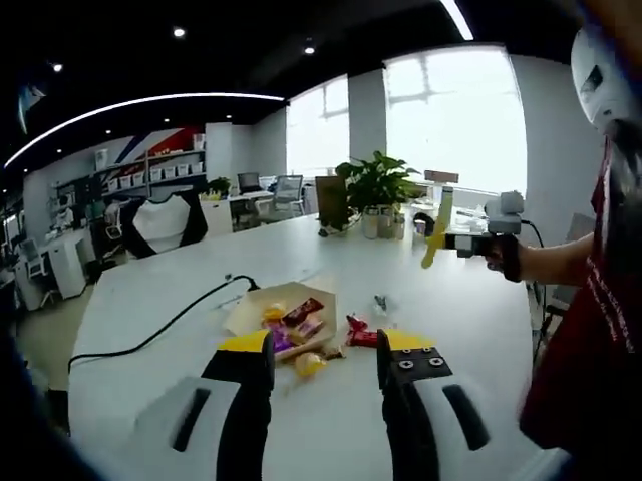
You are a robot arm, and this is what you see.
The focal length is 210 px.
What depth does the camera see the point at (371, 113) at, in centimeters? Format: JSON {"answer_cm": 243.4}
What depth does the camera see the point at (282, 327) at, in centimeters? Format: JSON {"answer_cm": 34.4}
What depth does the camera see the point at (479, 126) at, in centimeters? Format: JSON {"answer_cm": 157.8}
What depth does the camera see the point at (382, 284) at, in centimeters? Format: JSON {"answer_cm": 51.4}
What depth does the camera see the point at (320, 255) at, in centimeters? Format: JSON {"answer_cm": 70.8}
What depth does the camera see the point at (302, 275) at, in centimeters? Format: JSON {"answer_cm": 57.1}
